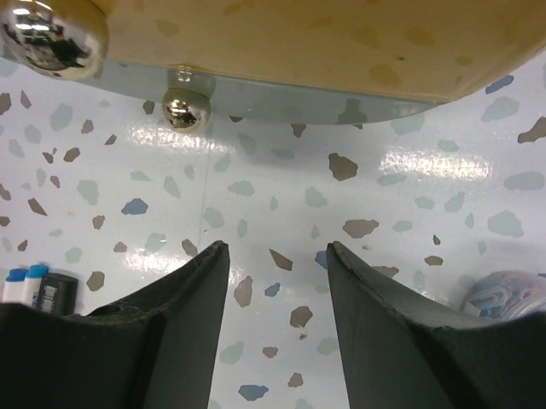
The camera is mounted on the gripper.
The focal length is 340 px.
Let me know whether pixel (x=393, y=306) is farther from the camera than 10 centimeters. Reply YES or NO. NO
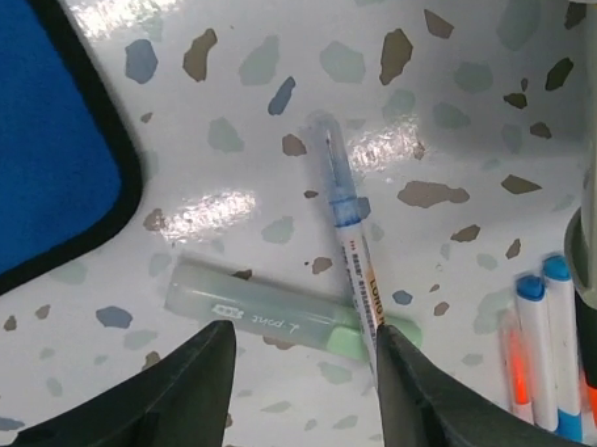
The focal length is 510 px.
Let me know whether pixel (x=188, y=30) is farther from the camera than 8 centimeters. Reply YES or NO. YES
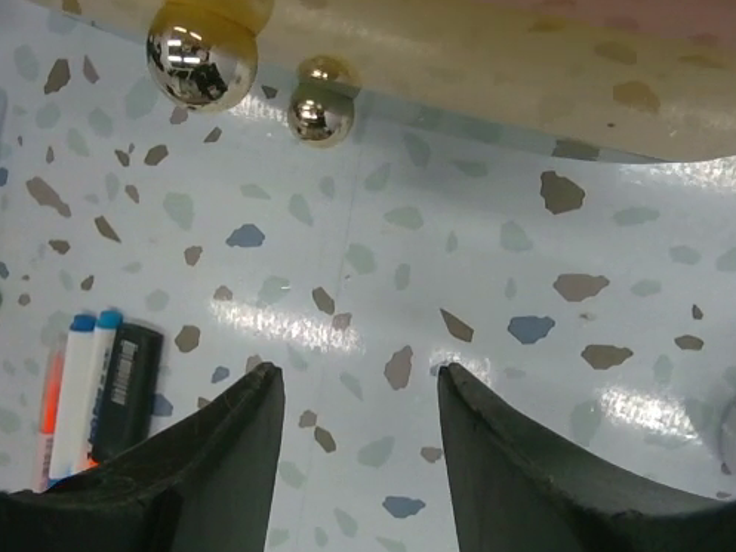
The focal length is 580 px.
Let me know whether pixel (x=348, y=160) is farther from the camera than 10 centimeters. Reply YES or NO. YES
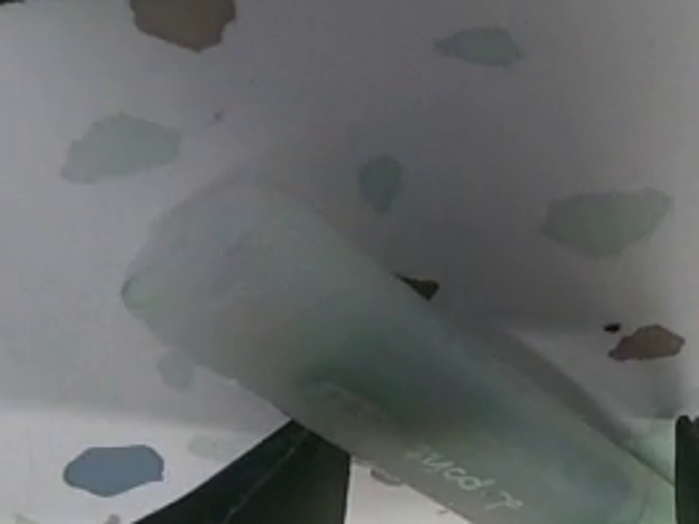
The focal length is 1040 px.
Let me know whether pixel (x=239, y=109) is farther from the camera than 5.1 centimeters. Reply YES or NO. YES
